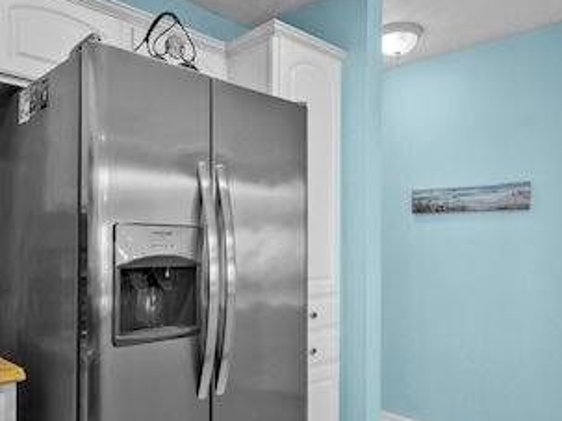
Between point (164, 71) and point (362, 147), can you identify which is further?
point (362, 147)

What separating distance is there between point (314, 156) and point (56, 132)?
127 centimetres

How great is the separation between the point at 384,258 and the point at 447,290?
536 mm

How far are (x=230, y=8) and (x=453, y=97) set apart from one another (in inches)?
61.6

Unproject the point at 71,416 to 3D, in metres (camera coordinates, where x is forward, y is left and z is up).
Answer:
(1.35, 0.59, -0.58)

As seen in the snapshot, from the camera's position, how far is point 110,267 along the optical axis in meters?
1.38

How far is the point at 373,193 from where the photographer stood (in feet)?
8.56

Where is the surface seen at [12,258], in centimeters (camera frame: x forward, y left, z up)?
(176, 95, -18)

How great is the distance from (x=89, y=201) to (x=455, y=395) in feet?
9.23

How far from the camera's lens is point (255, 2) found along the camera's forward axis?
2.84 m

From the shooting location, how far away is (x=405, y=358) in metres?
3.56

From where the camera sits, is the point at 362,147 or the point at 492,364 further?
the point at 492,364

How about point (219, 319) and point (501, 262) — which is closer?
point (219, 319)

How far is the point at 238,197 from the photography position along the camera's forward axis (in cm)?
174

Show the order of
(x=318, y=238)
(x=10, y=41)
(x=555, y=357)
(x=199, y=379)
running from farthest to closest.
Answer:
(x=555, y=357), (x=318, y=238), (x=10, y=41), (x=199, y=379)

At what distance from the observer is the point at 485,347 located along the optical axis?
3.19 metres

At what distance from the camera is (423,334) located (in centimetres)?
349

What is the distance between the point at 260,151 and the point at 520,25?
2137mm

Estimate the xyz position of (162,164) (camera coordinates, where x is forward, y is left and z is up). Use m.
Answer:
(1.53, 0.35, 0.13)

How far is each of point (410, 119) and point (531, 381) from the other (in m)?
1.89

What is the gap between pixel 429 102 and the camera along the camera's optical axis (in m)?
3.62

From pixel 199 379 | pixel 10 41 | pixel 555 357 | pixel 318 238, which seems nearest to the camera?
pixel 199 379

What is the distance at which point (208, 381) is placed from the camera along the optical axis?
5.11 ft
